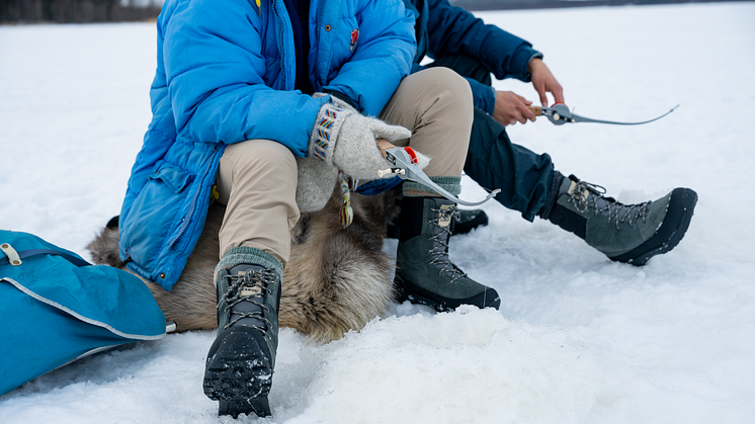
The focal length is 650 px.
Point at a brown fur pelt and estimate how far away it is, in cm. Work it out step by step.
Location: (312, 272)
Edges: (93, 260), (391, 263)
Size in the image = sqrt((391 - 93)^2 + (263 - 260)^2) = 298 px
Physical size: about 69.2 cm
Depth = focal length * physical size / size in the image = 650 * 69.2 / 298 = 150.9 cm
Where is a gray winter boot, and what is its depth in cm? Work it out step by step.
Location: (244, 339)
Edges: (236, 416), (250, 264)
Size in the image = sqrt((250 - 236)^2 + (416 - 264)^2) = 153 px
Physical size: about 27.0 cm
Depth = focal length * physical size / size in the image = 650 * 27.0 / 153 = 114.7 cm
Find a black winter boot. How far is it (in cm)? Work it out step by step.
Location: (620, 221)
Edges: (543, 213), (685, 231)
Size in the image = sqrt((685 - 543)^2 + (231 - 213)^2) = 143 px
Physical size: about 37.4 cm
Depth = focal length * physical size / size in the image = 650 * 37.4 / 143 = 170.0 cm
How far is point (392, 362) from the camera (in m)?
1.186
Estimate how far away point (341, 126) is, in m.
1.354
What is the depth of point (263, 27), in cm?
151.0
